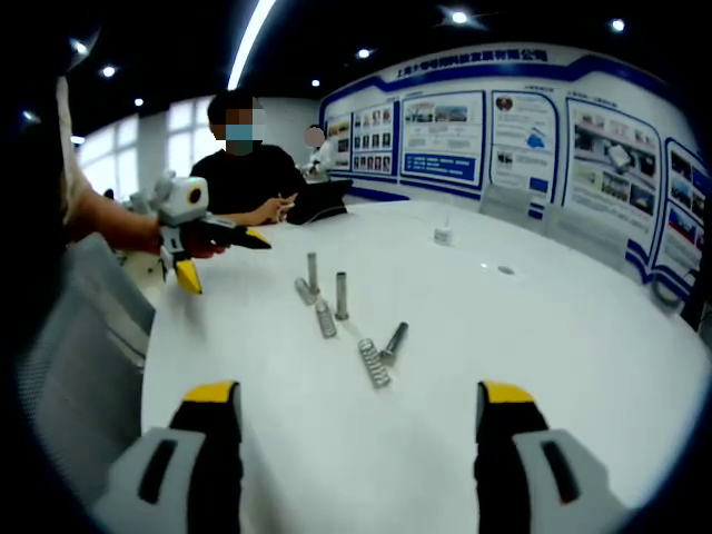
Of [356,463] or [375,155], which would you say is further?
[375,155]

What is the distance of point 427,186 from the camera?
2.533 metres

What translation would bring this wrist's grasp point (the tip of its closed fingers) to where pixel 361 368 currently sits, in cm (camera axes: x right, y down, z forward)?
(-0.3, 2.5, 7.9)

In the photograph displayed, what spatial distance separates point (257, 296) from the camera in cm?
30.9

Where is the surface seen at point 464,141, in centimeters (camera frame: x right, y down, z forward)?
(106.9, -136.6, 193.4)

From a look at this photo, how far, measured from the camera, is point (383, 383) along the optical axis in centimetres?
18.7

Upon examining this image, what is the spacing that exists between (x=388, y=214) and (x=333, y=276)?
516mm

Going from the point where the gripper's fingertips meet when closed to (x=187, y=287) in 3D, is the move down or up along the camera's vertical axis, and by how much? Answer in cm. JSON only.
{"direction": "up", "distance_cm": 4.9}

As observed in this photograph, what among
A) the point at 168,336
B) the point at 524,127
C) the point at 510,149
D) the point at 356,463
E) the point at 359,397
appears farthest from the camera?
the point at 510,149

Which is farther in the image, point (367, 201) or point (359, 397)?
point (367, 201)

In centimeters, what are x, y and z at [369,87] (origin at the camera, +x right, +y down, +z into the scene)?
(15.5, -288.2, 272.7)

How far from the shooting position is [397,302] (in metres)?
0.307

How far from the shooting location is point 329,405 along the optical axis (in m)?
0.167

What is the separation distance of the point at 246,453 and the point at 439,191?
2.721 metres

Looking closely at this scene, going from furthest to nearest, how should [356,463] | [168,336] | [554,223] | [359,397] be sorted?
[554,223], [168,336], [359,397], [356,463]

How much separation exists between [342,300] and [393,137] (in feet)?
10.242

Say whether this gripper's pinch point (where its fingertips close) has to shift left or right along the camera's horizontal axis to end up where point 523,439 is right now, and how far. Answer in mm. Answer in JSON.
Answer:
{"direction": "right", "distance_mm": 52}

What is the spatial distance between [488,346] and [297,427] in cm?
21.0

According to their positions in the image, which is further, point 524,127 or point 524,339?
point 524,127

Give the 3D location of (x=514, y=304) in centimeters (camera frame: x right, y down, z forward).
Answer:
(23.7, 4.4, 30.1)

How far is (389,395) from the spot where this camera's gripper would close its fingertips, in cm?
6.9

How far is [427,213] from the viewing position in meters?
0.874

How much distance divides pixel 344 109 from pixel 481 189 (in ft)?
9.613

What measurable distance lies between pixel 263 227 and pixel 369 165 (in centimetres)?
308.5

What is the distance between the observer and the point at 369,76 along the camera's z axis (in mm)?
2655

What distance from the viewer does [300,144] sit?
4.206 metres

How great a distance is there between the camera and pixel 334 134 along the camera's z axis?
12.579ft
